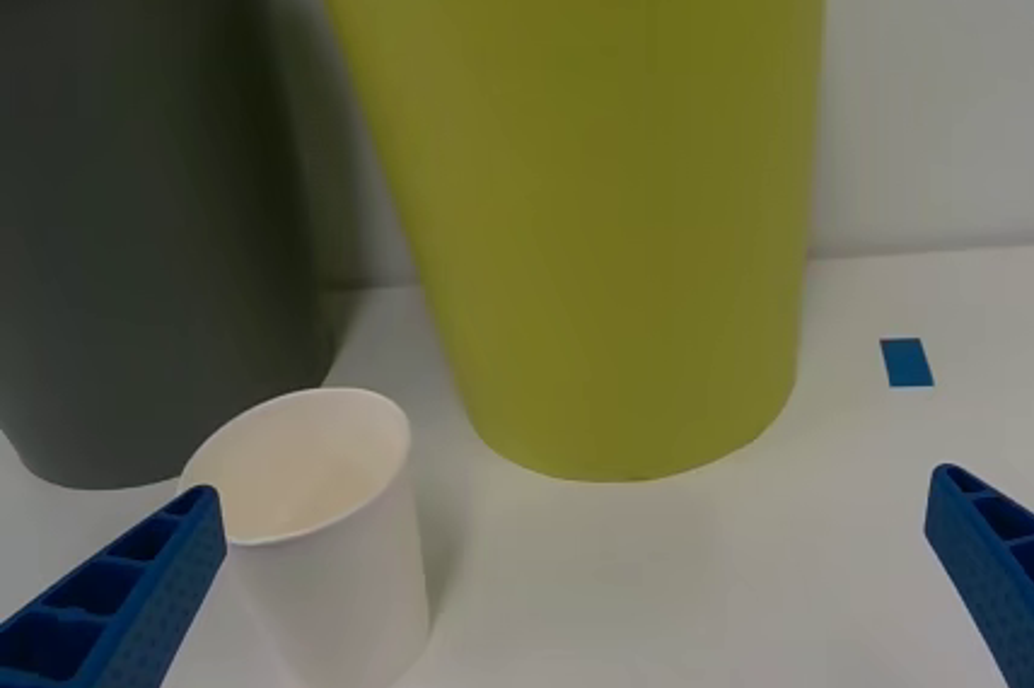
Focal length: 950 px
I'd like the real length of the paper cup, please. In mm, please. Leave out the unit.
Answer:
100
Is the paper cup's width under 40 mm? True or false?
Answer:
False.
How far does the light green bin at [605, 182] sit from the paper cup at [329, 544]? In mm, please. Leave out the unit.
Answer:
141
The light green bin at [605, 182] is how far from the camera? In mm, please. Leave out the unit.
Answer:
318
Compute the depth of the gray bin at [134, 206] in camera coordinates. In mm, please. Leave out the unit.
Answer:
369
